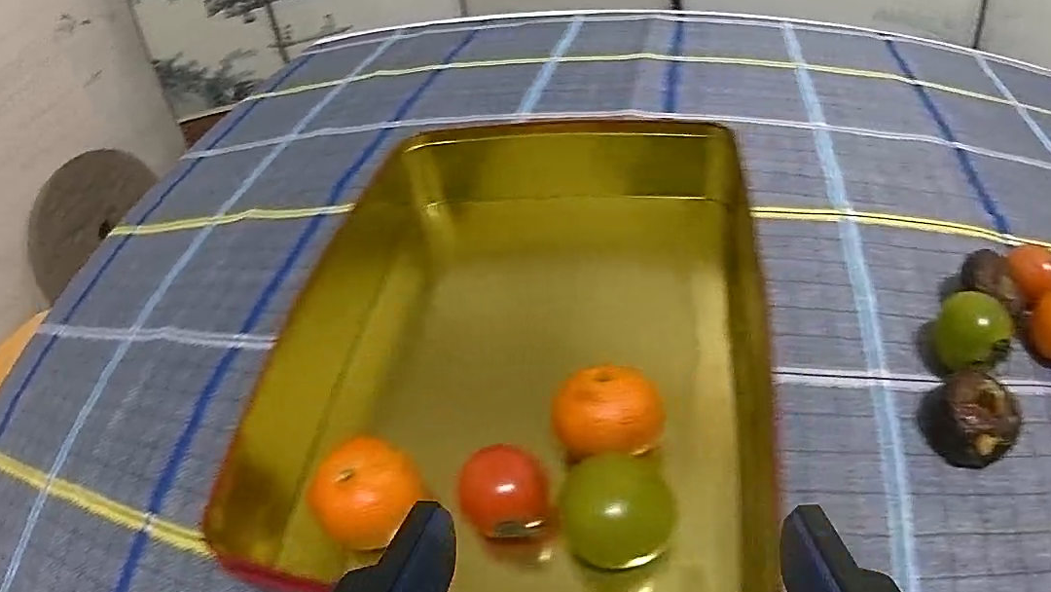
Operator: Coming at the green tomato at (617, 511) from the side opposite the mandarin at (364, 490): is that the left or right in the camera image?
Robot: right
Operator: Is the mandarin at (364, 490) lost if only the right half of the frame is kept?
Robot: yes
